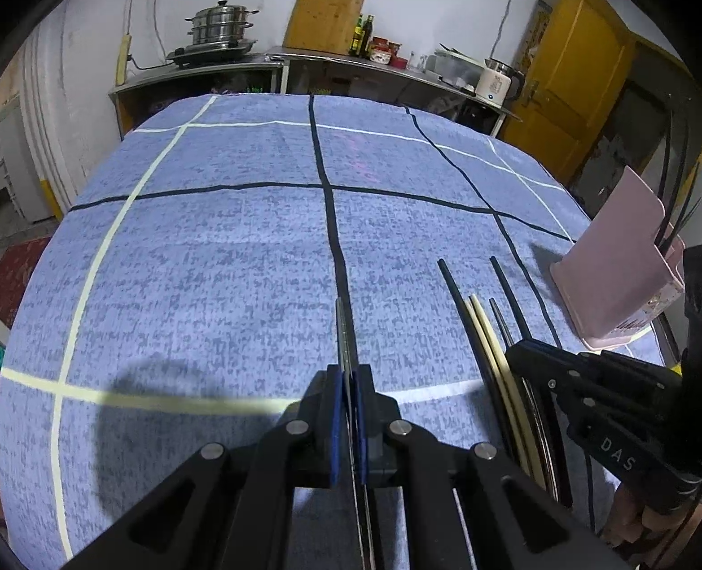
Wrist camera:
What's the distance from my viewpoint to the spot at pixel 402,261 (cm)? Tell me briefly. Roughly 17.7 centimetres.
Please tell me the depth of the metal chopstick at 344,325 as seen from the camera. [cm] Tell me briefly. Roughly 13.9 centimetres from the viewpoint.
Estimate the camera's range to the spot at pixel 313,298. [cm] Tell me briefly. Looks like 14.5 centimetres.
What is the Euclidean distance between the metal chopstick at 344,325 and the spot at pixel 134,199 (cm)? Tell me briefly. About 19.2 centimetres apart.
